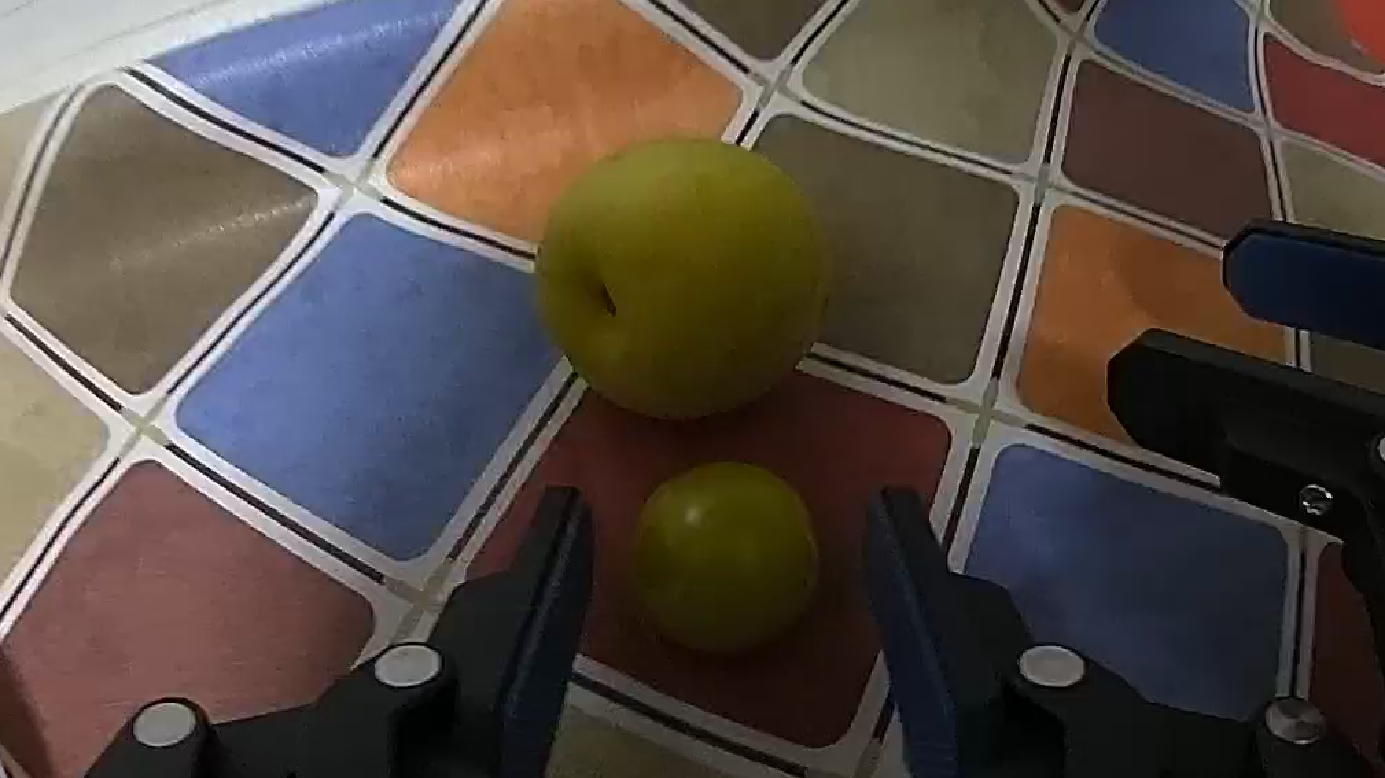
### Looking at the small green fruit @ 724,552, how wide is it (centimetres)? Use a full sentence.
The width of the small green fruit @ 724,552 is 2.8 cm.

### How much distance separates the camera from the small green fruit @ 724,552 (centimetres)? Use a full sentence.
In this image, the depth of the small green fruit @ 724,552 is roughly 11.5 cm.

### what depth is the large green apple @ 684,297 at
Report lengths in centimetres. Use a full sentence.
The large green apple @ 684,297 lies at roughly 12.8 cm from the camera.

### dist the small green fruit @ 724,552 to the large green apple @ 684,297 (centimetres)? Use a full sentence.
The distance of the small green fruit @ 724,552 from the large green apple @ 684,297 is about 3.9 cm.

